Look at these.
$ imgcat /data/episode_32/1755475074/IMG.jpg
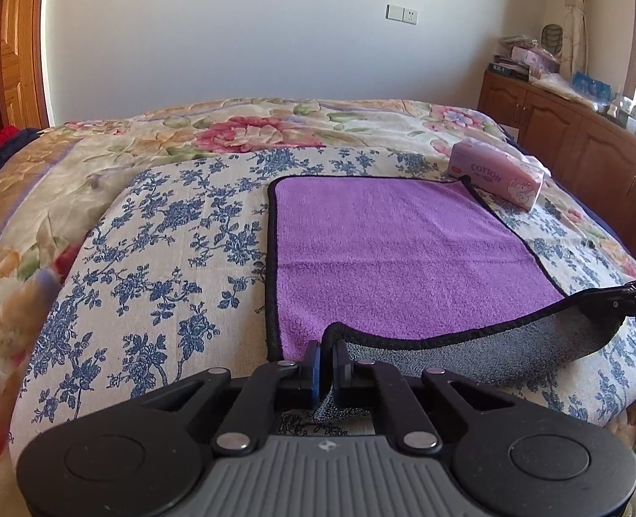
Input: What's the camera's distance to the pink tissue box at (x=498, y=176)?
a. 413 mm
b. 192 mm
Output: a.
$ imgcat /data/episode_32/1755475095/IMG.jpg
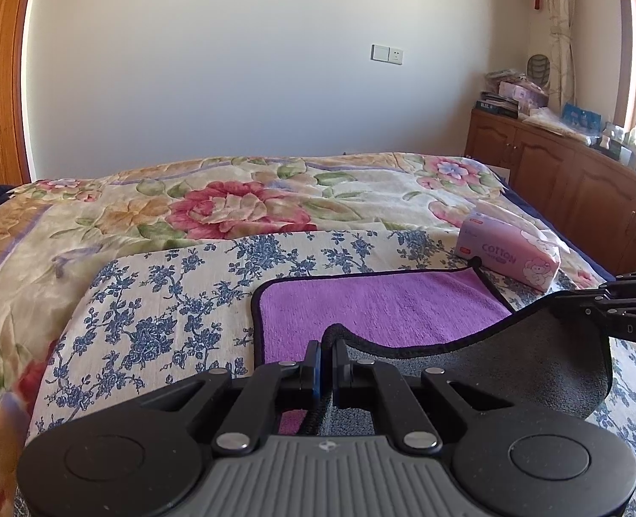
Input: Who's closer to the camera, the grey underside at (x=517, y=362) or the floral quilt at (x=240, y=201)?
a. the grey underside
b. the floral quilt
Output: a.
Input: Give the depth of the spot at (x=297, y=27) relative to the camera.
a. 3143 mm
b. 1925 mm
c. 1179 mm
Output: c.
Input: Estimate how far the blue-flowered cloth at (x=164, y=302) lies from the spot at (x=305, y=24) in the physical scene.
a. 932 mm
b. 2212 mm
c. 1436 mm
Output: c.
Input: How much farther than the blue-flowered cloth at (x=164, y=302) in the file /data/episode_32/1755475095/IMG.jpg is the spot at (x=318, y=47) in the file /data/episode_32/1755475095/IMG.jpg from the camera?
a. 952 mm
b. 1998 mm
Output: a.
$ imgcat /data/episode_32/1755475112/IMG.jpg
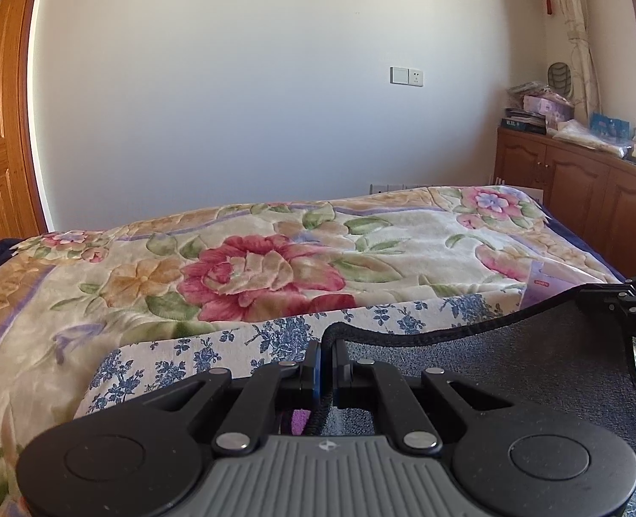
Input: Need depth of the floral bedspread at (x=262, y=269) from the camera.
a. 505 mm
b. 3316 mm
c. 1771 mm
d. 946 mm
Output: a.
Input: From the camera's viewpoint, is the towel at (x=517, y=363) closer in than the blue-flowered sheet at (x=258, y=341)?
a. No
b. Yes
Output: b.
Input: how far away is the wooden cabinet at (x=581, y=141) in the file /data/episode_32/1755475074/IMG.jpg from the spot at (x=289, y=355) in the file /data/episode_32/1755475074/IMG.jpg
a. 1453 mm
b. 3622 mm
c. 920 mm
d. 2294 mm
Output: a.
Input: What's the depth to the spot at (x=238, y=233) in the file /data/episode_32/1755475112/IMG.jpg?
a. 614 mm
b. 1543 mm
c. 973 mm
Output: a.
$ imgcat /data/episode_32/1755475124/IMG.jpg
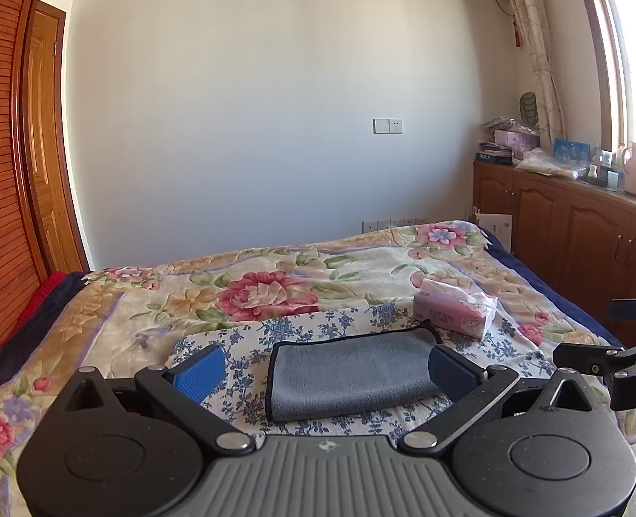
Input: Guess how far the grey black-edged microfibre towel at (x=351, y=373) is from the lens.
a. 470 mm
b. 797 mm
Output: a.
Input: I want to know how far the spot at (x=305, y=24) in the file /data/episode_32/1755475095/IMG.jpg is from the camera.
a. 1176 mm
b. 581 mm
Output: a.
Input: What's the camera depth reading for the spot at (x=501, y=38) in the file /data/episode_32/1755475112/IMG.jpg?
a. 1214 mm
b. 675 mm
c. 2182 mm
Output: a.
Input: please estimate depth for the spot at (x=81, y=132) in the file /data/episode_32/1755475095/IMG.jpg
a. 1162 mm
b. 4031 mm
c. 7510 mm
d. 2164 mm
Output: a.
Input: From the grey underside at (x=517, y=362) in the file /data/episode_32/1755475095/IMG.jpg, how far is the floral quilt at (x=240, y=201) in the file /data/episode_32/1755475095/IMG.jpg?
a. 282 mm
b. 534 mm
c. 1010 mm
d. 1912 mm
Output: b.
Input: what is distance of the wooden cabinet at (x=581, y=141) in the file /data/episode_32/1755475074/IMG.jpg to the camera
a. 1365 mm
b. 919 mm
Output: b.
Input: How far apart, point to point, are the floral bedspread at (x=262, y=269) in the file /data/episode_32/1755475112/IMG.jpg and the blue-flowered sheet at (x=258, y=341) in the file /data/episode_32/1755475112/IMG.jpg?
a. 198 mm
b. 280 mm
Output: a.
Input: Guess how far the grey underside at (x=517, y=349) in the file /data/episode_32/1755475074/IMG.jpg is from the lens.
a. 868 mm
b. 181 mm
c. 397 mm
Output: b.
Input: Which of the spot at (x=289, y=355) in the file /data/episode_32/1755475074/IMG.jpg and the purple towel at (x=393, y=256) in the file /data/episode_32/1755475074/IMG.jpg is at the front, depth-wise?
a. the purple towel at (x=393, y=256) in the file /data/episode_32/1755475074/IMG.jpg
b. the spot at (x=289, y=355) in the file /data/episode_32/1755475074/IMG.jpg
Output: b.
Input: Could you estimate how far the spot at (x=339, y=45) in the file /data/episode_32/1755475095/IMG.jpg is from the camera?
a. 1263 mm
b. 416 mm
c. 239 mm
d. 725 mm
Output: a.
